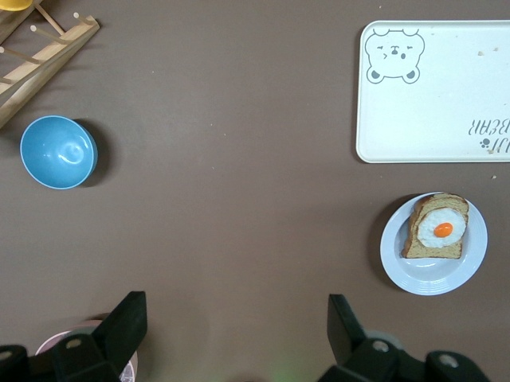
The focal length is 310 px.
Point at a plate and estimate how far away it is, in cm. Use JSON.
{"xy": [420, 276], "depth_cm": 64.8}
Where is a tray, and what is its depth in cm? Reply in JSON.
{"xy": [434, 87], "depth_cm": 60.4}
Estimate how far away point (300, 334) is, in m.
0.689
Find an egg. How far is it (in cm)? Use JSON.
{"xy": [441, 227], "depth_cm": 59.9}
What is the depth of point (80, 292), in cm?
66.4
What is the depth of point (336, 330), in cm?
13.4
